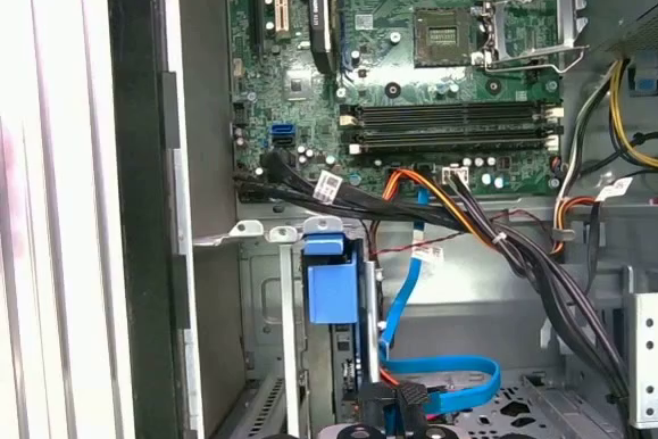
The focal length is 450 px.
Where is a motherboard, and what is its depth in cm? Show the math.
Pixel: (361, 76)
Edge pixels: (231, 73), (557, 73)
Size in pixels = 557 - 231 = 326 px
True size ≈ 24.3 cm
Distance = focal length · true size / size in pixels = 450 · 24.3 / 326 = 33.5 cm
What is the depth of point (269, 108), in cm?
33.6
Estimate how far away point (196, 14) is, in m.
0.27
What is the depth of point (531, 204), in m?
0.35
